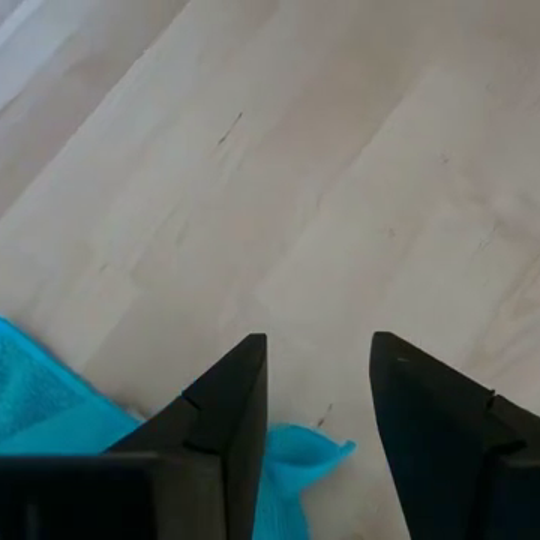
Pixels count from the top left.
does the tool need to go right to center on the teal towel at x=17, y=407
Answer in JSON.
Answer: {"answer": false}
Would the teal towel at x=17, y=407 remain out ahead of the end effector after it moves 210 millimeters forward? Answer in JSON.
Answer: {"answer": false}
